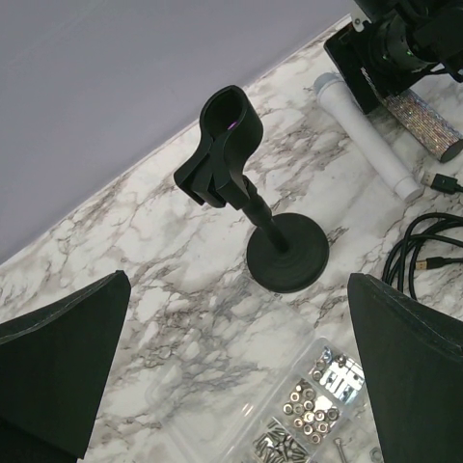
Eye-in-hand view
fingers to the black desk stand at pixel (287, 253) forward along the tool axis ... 21 cm
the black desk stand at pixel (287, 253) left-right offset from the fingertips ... right 5 cm
